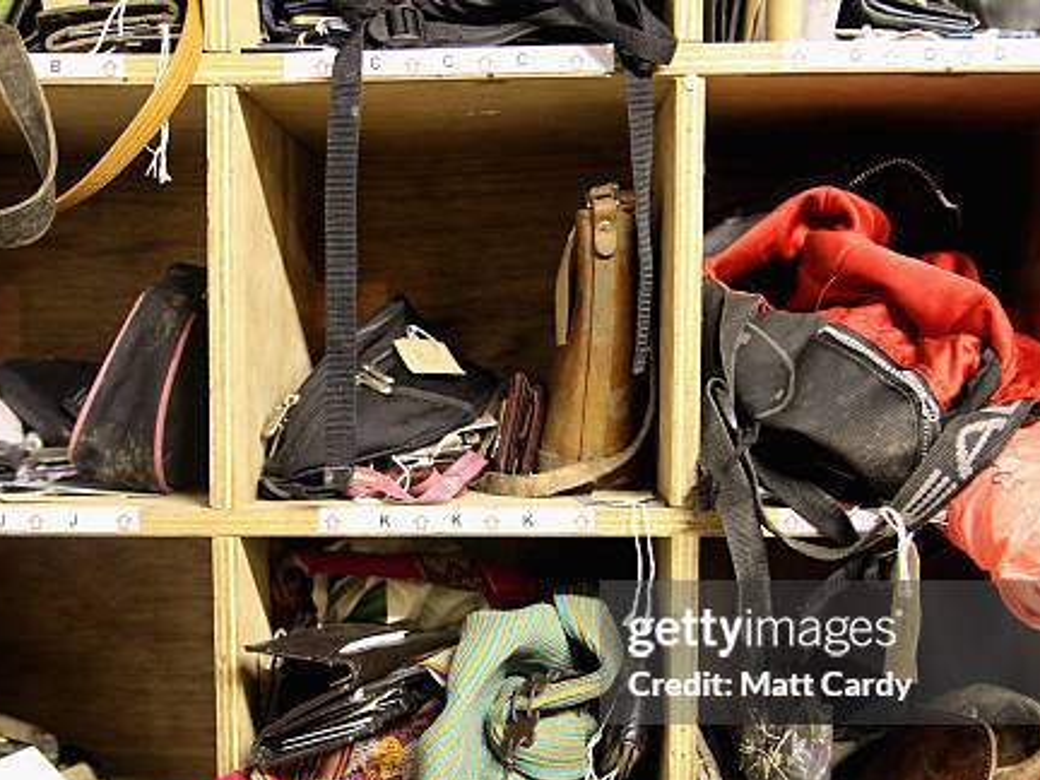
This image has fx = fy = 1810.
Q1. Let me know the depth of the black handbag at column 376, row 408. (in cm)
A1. 155.0cm

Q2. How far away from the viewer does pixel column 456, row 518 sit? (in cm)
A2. 142.8cm

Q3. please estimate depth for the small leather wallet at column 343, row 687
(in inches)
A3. 56.6in

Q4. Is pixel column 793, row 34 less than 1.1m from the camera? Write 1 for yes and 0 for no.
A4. 0

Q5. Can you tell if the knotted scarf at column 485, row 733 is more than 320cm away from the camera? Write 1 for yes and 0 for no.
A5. 0

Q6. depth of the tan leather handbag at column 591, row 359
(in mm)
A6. 1475mm

